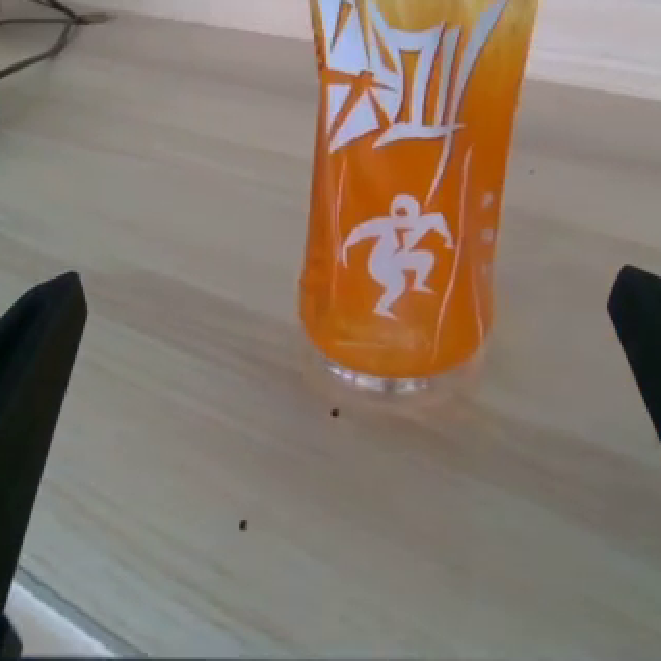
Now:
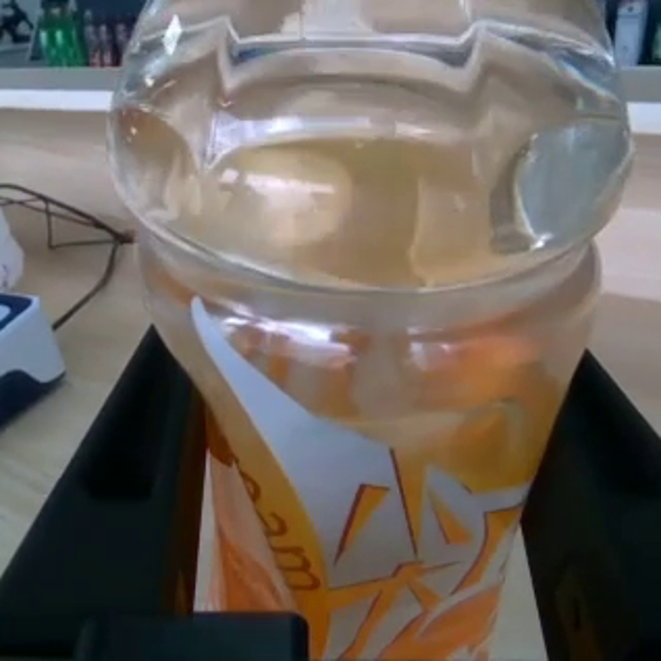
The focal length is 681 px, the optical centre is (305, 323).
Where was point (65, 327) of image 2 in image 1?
[1, 84]
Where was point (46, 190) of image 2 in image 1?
out of view
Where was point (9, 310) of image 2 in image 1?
out of view
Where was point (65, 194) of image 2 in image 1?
out of view
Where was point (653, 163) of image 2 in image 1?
out of view
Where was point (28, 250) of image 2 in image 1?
out of view
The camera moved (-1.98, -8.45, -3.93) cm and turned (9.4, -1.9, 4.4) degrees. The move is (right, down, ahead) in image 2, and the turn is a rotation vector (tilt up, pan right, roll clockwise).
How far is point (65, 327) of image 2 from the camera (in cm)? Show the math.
Match in image 1: (1, 84)
Lens distortion: small
Without the rotation = (1, 84) rotated by (-9.4, 1.9, -4.4) degrees = (27, 227)
Shift in y = 227 - 327 = -100 px
Pixels from centre = 227 - 323 = -96 px
Depth = (focal length · move down - pixels from centre · move ahead) / shift = (681 · (-8.45) - (-96) · (-3.93)) / (-100) = (-5754.45 - 377.28) / (-100) = -6131.73 / (-100) = 61.3 cm
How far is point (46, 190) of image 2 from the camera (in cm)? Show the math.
Match in image 1: out of view, so can't triangulate
Depth ≈ 93.9 cm
